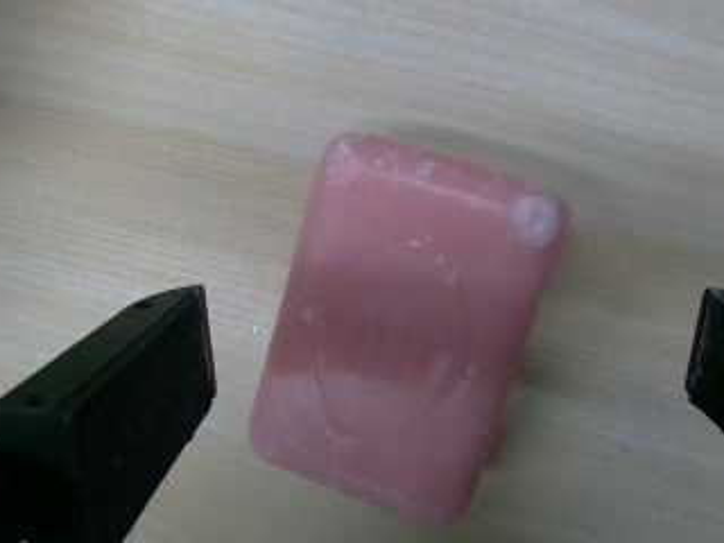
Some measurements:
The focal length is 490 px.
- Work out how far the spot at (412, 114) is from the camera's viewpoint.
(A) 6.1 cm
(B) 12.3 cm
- B
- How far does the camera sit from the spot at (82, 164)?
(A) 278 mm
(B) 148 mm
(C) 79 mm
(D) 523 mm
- B
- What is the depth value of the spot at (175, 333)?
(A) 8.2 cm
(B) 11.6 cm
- A
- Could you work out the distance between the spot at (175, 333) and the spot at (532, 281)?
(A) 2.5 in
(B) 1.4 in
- A
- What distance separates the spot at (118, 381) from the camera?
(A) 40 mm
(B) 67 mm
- B
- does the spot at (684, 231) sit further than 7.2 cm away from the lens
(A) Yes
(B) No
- A
